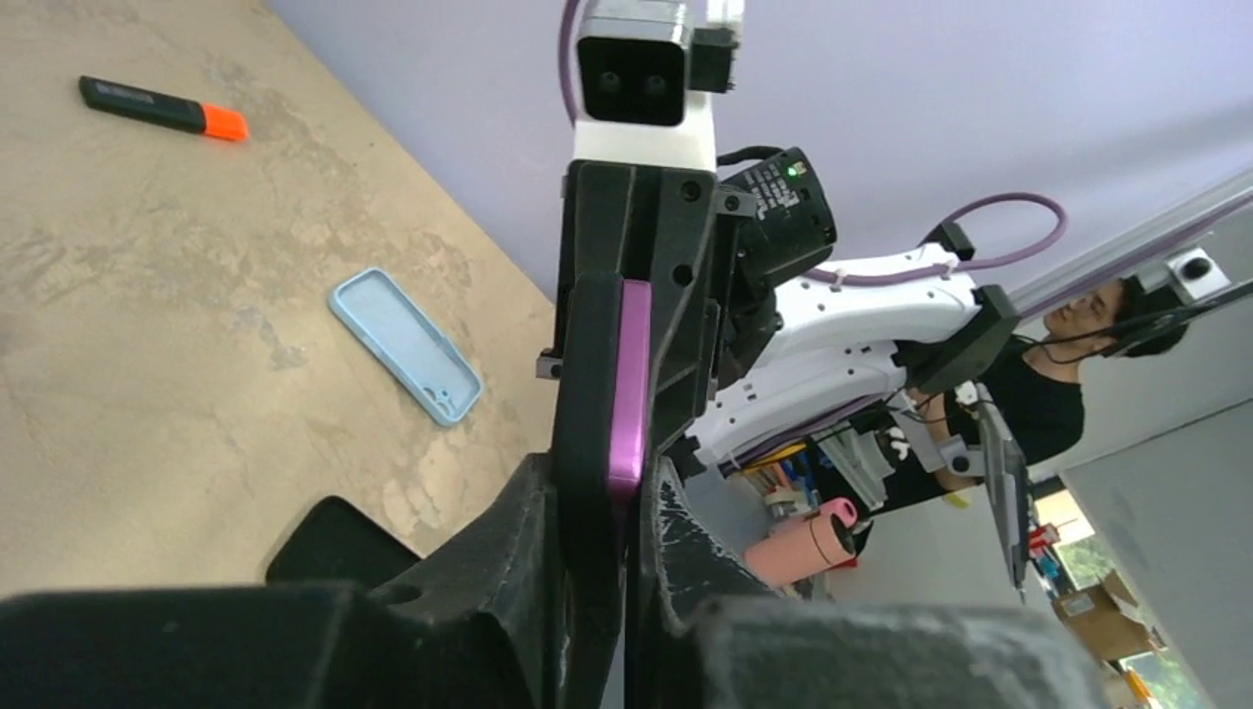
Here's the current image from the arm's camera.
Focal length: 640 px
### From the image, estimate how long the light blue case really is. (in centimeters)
15.3

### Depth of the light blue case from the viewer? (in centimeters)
56.1

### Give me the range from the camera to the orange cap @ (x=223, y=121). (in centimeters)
50.7

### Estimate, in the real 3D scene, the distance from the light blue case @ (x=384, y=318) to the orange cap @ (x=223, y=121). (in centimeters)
19.8

